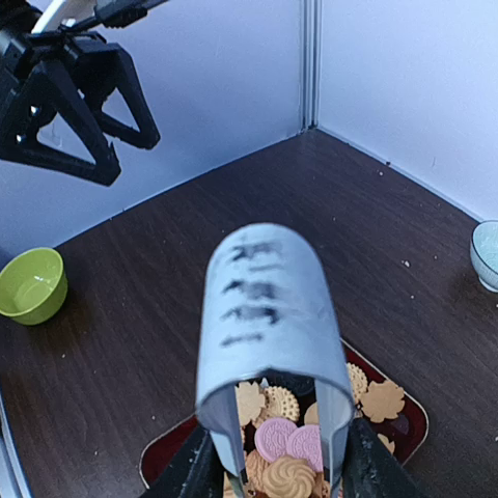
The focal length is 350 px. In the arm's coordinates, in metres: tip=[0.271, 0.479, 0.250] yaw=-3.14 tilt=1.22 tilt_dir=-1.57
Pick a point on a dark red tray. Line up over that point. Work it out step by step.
Dark red tray: pixel (409, 431)
Going straight down, the gripper lands: below the image
Offset right in the image ≈ 0.118 m
Offset up in the image ≈ 0.059 m
Image right, in the arm's axes = (cos(yaw), sin(yaw)) = (cos(-3.14), sin(-3.14)) = (-1.000, -0.002)
Image up, in the arm's axes = (-sin(yaw), cos(yaw)) = (0.002, -1.000)
Move = offset right · image right + offset up · image up = 0.118 · (-1.000, -0.002) + 0.059 · (0.002, -1.000) = (-0.118, -0.059) m
New position = tip + move = (0.271, 0.479) + (-0.118, -0.059) = (0.153, 0.420) m
Length of the move = √((-0.118)² + (-0.059)²) = 0.132 m
Lined up before the move (within 0.02 m)? 0.132 ≥ 0.02, so no
